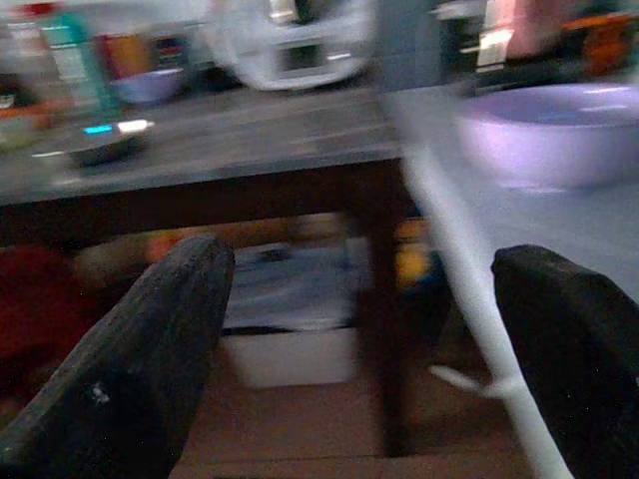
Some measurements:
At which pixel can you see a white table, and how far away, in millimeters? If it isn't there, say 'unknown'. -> (448, 200), 338 millimetres
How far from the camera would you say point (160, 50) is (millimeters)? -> 879
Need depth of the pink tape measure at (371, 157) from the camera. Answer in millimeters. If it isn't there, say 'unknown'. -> unknown
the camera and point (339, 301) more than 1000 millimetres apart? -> no
